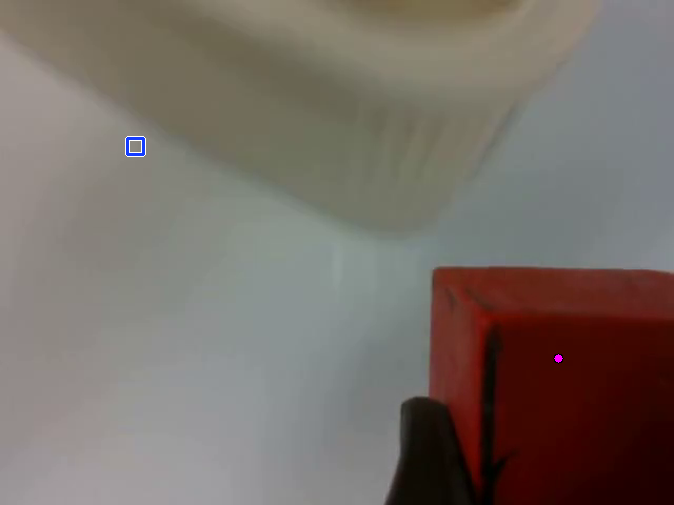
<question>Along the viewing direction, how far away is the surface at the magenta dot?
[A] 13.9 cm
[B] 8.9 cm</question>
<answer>B</answer>
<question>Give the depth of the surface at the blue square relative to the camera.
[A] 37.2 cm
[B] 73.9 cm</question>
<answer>A</answer>
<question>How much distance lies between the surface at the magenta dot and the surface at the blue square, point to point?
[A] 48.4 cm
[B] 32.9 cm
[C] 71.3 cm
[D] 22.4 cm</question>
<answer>B</answer>
